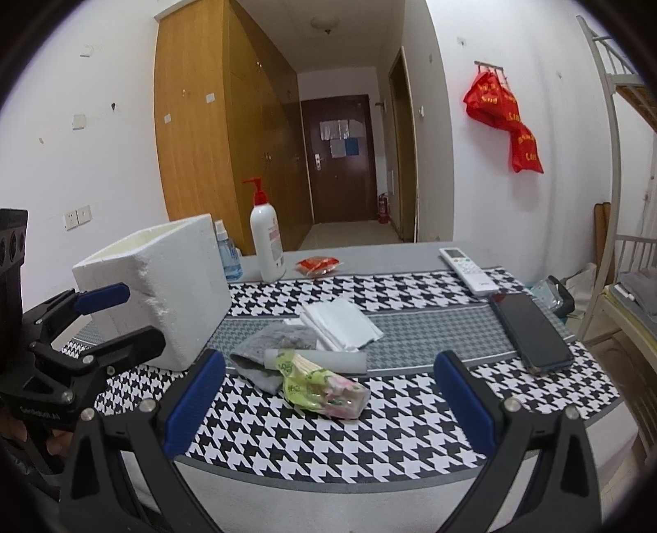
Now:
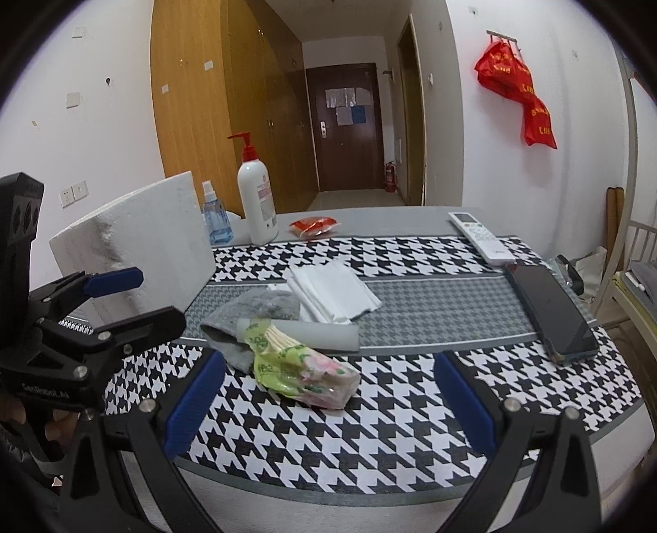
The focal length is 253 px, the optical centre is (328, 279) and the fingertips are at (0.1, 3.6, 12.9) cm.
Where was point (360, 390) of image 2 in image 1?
[370, 403]
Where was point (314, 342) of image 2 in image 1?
[330, 366]
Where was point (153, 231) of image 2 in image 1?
[181, 270]
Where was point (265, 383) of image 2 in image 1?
[293, 401]
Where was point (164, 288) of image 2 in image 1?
[190, 322]
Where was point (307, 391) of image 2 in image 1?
[330, 404]
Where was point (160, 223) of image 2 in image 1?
[186, 263]
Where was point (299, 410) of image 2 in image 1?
[322, 421]
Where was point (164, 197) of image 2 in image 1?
[190, 239]
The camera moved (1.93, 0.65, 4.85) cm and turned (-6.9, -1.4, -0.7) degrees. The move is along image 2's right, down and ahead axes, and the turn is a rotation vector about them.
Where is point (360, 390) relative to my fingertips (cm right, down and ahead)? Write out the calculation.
In image 1: (370, 403)
Lens distortion: too large to triangulate
Estimated depth ≈ 17.7 cm
Right of the camera ≈ 2.4 cm
Down from the camera ≈ 8.4 cm
Offset = (right, down, depth) - fingertips = (2.4, 8.4, 17.7) - (0.1, 3.6, 12.9) = (2.3, 4.8, 4.8) cm
Would the fingertips close on that exact spot? no
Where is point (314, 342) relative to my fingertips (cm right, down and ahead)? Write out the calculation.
In image 1: (330, 366)
Lens distortion: small
Without the rotation = (330, 366) rotated by (6.9, 1.4, 0.7) degrees = (335, 333)
Disparity in x = 335 - 314 = 21 px
Pixels from centre = 335 - 328 = 7 px
Depth = (focal length · move right - pixels from centre · move ahead) / disparity = (253 · 1.93 - 7 · 4.85) / 21 = (488.29 - 33.95) / 21 = 454.34 / 21 = 21.6 cm
Right of the camera ≈ -1.3 cm
Down from the camera ≈ 5.5 cm
Offset = (right, down, depth) - fingertips = (-1.3, 5.5, 21.6) - (0.1, 3.6, 12.9) = (-1.4, 1.9, 8.7) cm
Would the fingertips close on that exact spot? no
